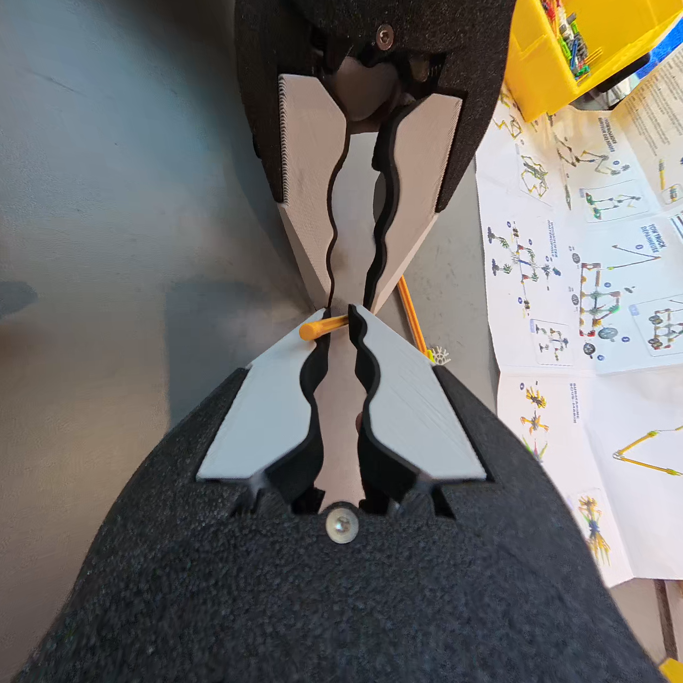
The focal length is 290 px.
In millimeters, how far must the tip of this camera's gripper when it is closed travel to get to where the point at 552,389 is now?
255

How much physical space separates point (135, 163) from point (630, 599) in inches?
22.02

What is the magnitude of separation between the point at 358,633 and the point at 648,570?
39.2cm

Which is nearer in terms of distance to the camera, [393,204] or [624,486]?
[393,204]

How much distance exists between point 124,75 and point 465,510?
0.732 ft

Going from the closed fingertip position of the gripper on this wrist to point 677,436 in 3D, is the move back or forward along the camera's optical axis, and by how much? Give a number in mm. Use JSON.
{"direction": "forward", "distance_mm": 131}

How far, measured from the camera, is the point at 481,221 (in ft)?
0.869

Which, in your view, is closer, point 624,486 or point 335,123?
point 335,123

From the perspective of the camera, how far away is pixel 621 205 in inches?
14.39

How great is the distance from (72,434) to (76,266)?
68 millimetres

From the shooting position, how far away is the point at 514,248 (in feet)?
0.941

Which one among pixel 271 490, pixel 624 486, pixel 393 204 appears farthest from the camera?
pixel 624 486

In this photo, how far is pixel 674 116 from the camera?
343mm

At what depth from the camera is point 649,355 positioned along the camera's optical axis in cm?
30.4

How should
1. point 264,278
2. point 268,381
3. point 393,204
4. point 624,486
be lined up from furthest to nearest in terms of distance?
1. point 624,486
2. point 264,278
3. point 393,204
4. point 268,381

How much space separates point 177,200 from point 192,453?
13.0 centimetres

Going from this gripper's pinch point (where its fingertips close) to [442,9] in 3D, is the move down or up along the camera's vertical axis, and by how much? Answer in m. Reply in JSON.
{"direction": "up", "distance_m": 0.091}

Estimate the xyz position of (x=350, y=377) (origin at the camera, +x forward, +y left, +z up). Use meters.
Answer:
(0.177, -0.005, -0.022)

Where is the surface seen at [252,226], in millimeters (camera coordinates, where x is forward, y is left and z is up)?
(160, 49, 64)

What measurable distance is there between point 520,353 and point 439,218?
145 millimetres

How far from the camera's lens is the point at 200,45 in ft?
0.520

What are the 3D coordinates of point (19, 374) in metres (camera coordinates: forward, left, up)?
(0.108, 0.121, -0.013)

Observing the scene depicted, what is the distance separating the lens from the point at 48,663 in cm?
4.0

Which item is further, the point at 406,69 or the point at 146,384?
the point at 146,384

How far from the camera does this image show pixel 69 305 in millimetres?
117

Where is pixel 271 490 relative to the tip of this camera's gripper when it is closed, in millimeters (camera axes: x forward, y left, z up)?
(-92, 15, -46)

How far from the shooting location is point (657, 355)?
0.300m
